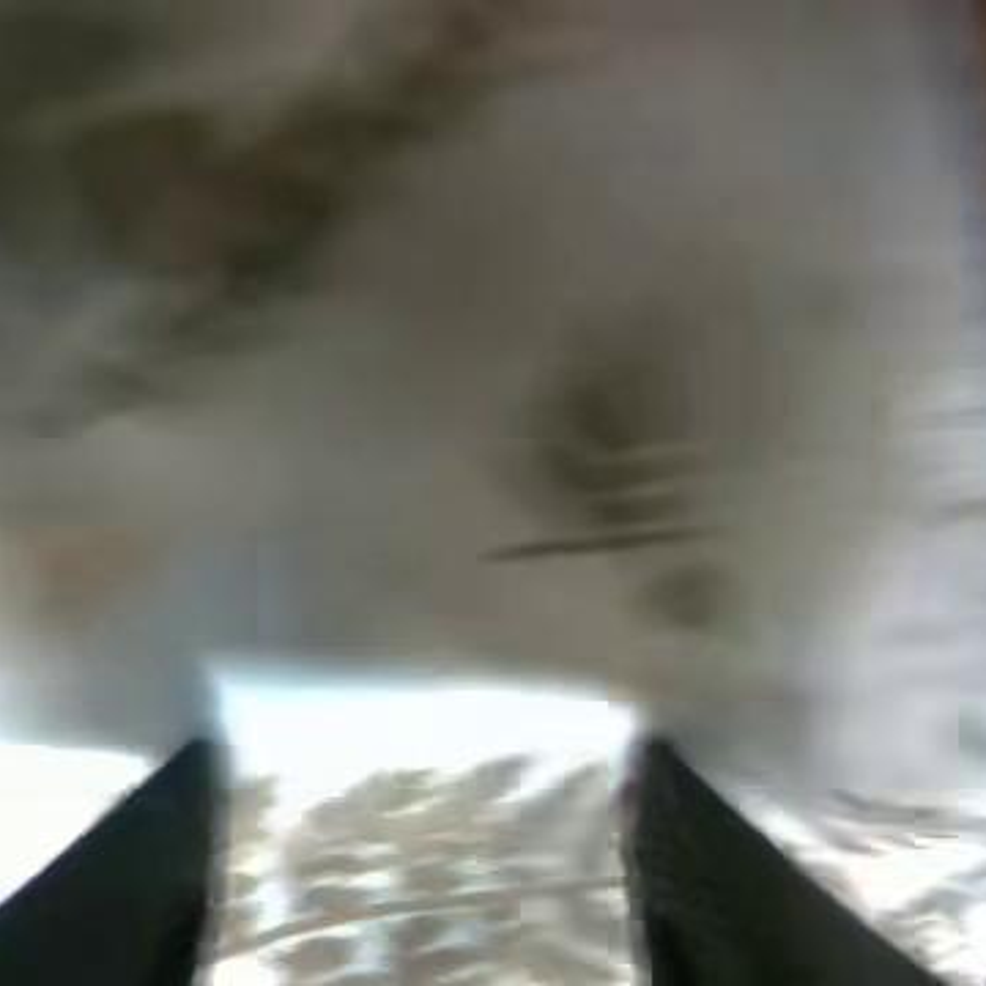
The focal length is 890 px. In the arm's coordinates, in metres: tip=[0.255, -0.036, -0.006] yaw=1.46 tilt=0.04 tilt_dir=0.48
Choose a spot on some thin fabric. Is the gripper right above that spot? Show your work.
Thin fabric: at (521, 466)
Going straight down, the gripper lands at: (422, 787)
Error right in the image ~ 0.009 m
Error up in the image ~ 0.039 m
Image right, in the arm's axes = (cos(yaw), sin(yaw)) = (cos(1.46), sin(1.46)) = (0.111, 0.994)
Image up, in the arm's axes = (-sin(yaw), cos(yaw)) = (-0.994, 0.111)
Move = error right * image right + error up * image up = 0.009 * (0.111, 0.994) + 0.039 * (-0.994, 0.111) = (-0.038, 0.013) m
New position = tip + move = (0.255, -0.036) + (-0.038, 0.013) = (0.217, -0.023) m
Distance to move = sqrt((-0.038)**2 + 0.013**2) = 0.040 m
Lined up (within 0.02 m)? 0.040 >= 0.02, so no
